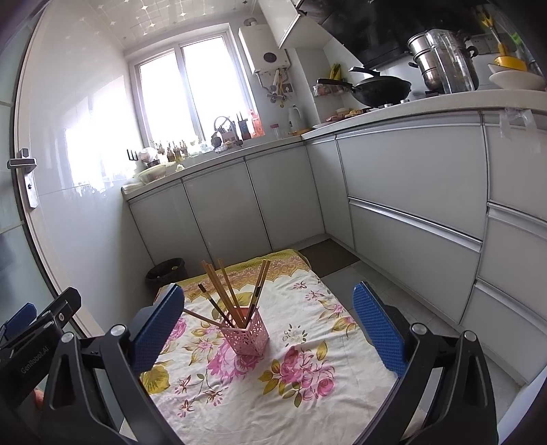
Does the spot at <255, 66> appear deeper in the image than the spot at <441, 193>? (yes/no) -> yes
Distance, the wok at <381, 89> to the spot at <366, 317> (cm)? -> roughly 101.1 centimetres
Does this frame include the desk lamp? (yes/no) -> no
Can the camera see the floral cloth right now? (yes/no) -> yes
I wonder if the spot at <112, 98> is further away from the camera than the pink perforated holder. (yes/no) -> yes
